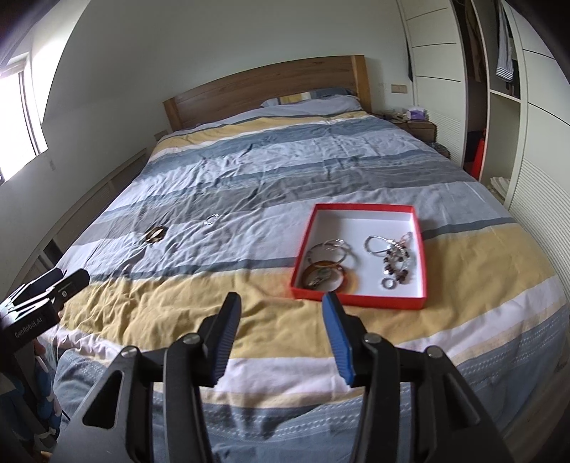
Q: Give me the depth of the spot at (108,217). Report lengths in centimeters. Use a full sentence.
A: The spot at (108,217) sits 80.4 cm from the camera.
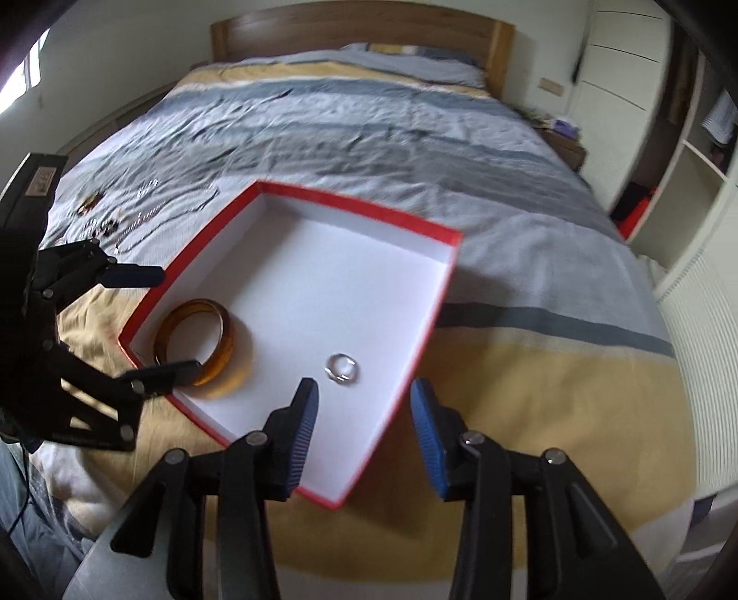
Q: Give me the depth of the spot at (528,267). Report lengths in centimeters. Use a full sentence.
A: The spot at (528,267) sits 24.4 cm from the camera.
